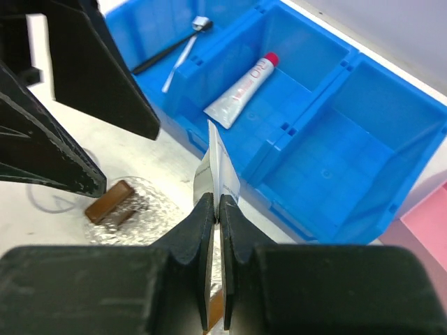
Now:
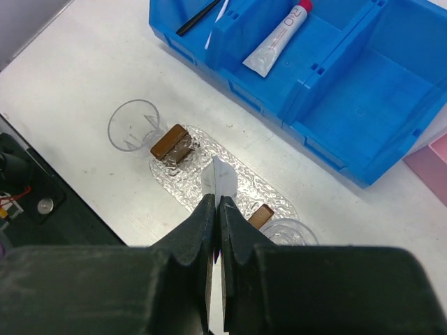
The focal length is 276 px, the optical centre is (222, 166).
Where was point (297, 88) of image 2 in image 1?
[266, 148]
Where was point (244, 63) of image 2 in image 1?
[205, 111]
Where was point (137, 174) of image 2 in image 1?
[67, 234]
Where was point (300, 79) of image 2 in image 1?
[270, 139]
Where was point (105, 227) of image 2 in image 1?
hidden
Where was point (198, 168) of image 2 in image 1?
[144, 231]
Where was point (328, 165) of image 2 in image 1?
[294, 232]
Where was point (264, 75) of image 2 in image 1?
[227, 127]
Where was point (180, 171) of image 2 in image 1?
[121, 235]
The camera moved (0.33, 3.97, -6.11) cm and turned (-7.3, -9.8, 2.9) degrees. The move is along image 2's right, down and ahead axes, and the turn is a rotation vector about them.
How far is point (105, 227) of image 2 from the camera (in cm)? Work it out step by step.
Same point in image 1: hidden, so can't triangulate
Depth by eye: about 46.8 cm
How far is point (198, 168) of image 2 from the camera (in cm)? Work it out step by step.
Same point in image 1: (144, 231)
Lens distortion: small
Without the rotation = (144, 231) rotated by (7.3, 9.8, -2.9) degrees = (197, 196)
Parallax in y = 196 - 168 = 28 px
Pixels from centre = 196 - 166 = 30 px
Depth = (focal length * move down - pixels from centre * move ahead) / parallax = (276 * 3.97 - 30 * (-6.11)) / 28 = (1095.72 - (-183.3)) / 28 = 1279.02 / 28 = 45.7 cm
